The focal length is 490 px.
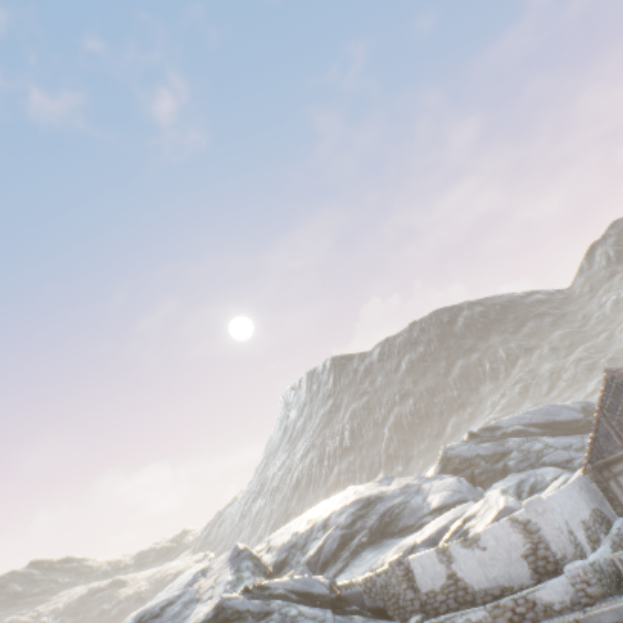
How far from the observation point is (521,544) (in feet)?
58.2

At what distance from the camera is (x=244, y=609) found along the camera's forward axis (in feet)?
63.6

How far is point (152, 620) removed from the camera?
2513 cm

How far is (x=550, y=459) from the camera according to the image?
34996mm

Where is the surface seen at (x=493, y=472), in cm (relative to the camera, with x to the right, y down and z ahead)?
(1342, 1196, 3744)

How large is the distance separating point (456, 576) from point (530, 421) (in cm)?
2507

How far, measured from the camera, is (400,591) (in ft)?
65.4

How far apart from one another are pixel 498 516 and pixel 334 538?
1103 centimetres

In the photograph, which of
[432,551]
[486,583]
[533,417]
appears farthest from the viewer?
[533,417]

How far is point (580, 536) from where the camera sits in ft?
58.9

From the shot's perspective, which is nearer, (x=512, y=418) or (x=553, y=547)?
(x=553, y=547)

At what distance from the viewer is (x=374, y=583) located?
70.0 ft

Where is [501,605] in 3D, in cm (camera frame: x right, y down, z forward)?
(632, 988, 1707)

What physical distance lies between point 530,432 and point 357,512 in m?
16.6

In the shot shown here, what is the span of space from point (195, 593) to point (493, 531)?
1606 centimetres

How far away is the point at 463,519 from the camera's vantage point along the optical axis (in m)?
24.6

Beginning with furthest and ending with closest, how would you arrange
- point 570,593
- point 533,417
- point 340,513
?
point 533,417 > point 340,513 > point 570,593

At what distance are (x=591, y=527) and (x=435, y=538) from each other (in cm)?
867

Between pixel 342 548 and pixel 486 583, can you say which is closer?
pixel 486 583

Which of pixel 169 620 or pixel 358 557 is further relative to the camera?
pixel 358 557

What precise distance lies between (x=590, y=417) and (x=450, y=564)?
26585 millimetres

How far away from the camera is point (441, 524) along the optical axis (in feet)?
88.3

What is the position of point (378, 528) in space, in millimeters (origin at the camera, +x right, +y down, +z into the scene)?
(3996, 13231, 30406)
